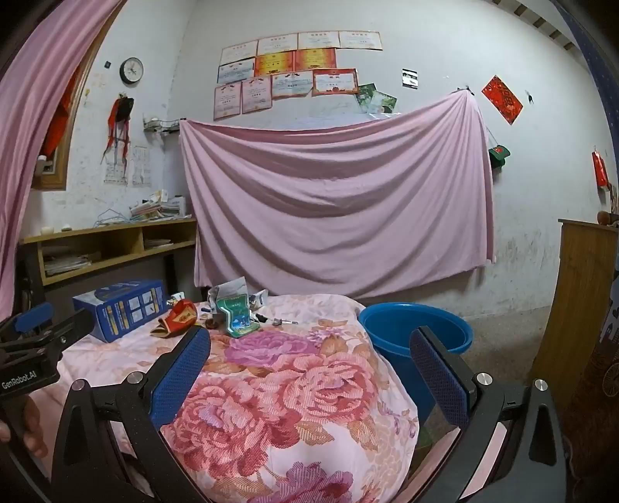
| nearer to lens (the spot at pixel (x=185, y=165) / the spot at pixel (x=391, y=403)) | The spot at pixel (x=391, y=403). |
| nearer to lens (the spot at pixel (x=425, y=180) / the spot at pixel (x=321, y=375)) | The spot at pixel (x=321, y=375). |
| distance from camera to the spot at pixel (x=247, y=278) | 129.0 cm. |
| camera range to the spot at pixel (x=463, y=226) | 114.3 cm. |
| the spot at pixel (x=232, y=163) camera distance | 125.1 cm. |
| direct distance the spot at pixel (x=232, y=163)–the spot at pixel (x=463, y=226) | 137.5 cm. |
